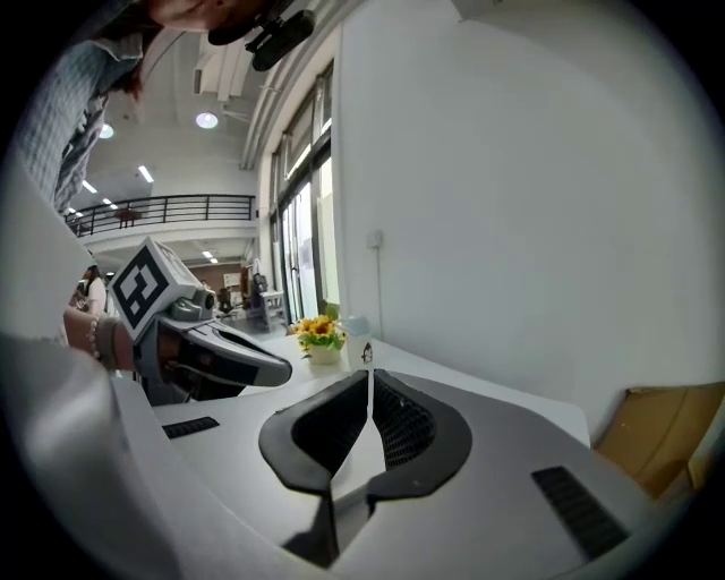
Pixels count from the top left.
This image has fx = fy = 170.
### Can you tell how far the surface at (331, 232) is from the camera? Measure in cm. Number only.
183.2

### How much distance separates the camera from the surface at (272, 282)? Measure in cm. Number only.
398.0

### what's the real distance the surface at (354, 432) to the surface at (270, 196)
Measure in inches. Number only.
197.1

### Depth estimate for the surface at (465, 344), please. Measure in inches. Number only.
22.6

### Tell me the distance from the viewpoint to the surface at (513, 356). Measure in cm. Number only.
44.3

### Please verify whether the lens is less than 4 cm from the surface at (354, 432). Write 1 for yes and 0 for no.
0

